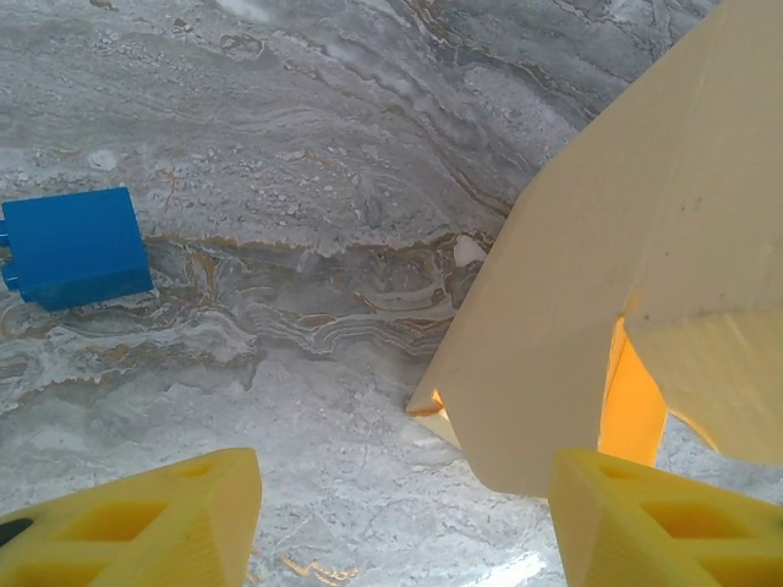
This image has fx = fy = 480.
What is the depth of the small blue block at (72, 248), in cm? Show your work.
Actual size ≈ 4.2 cm
Edge pixels: (66, 194), (80, 305)
Size in pixels = √((80 − 66)² + (305 − 194)²) = 112 px
Depth = focal length × actual size ÷ size in pixels = 480 × 4.2 ÷ 112 = 18.0 cm
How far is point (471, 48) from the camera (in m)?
0.310
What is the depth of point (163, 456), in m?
0.184
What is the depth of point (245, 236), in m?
0.220
